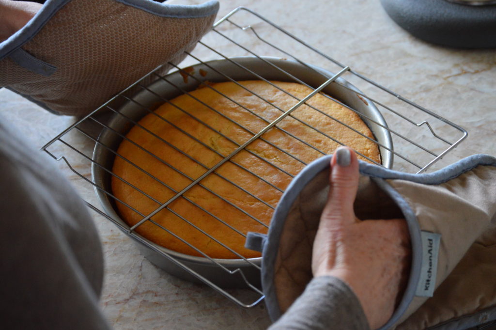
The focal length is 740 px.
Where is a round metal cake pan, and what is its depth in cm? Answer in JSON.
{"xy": [190, 84], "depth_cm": 66.2}
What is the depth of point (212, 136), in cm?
60.2
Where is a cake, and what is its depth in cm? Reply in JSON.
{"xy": [238, 178], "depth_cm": 56.9}
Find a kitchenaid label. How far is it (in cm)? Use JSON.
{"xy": [428, 263], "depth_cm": 46.3}
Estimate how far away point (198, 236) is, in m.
0.54
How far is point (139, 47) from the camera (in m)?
0.58
